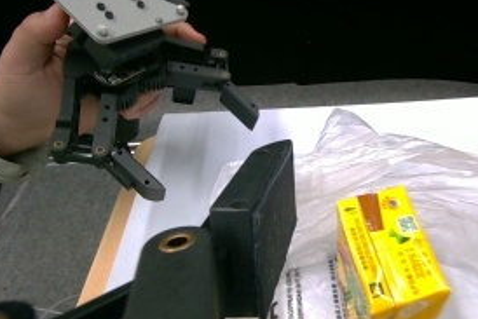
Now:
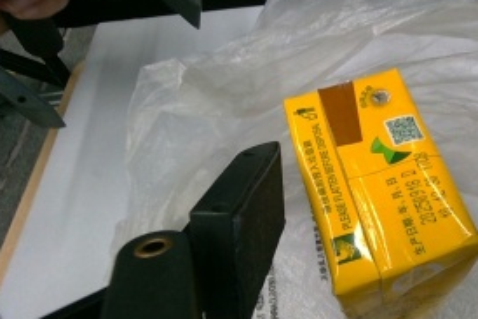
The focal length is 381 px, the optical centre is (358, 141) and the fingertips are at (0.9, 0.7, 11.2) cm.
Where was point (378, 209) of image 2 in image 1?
[393, 269]
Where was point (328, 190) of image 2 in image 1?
[366, 257]
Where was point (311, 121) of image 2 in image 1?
[354, 215]
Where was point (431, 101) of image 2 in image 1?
[421, 201]
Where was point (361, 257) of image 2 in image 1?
[384, 294]
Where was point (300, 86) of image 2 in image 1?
[339, 188]
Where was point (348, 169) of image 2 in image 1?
[376, 246]
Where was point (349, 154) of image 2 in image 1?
[377, 237]
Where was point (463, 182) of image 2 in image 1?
[441, 256]
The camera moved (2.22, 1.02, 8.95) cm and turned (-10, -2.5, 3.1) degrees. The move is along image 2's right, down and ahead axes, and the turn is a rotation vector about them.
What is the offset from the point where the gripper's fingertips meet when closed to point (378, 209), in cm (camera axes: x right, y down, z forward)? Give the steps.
In image 1: (393, 269)
Lens distortion: small
Corrected for the turn = (393, 269) rotated by (10, 2.5, -3.1) degrees = (413, 196)
Shift in x = 413 − 378 = 35 px
Pixels from centre = 413 − 358 = 55 px
Depth = (focal length × move right − pixels from centre × move ahead) ÷ shift = (381 × 2.22 − 55 × 8.95) ÷ 35 = (845.82 − 492.25) ÷ 35 = 353.57 ÷ 35 = 10.1 cm
Right of the camera = (x − centre x) × depth ÷ focal length = (378 − 358) × 10.1 ÷ 381 = 0.5 cm
Down from the camera = (y − centre y) × depth ÷ focal length = (209 − 141) × 10.1 ÷ 381 = 1.8 cm
Offset = (right, down, depth) − fingertips = (0.5, 1.8, 10.1) − (0.9, 0.7, 11.2) = (-0.4, 1.1, -1.1) cm
Would closing now pinch that exact spot? yes
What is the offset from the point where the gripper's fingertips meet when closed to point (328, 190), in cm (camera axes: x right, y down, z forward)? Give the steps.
In image 1: (366, 257)
Lens distortion: small
Corrected for the turn = (366, 257) rotated by (10, 2.5, -3.1) degrees = (386, 187)
Shift in x = 386 − 328 = 58 px
Pixels from centre = 386 − 358 = 28 px
Depth = (focal length × move right − pixels from centre × move ahead) ÷ shift = (381 × 2.22 − 28 × 8.95) ÷ 58 = (845.82 − 250.6) ÷ 58 = 595.22 ÷ 58 = 10.3 cm
Right of the camera = (x − centre x) × depth ÷ focal length = (328 − 358) × 10.3 ÷ 381 = -0.8 cm
Down from the camera = (y − centre y) × depth ÷ focal length = (190 − 141) × 10.3 ÷ 381 = 1.3 cm
Offset = (right, down, depth) − fingertips = (-0.8, 1.3, 10.3) − (0.9, 0.7, 11.2) = (-1.7, 0.6, -0.9) cm
Would closing now pinch that exact spot? yes
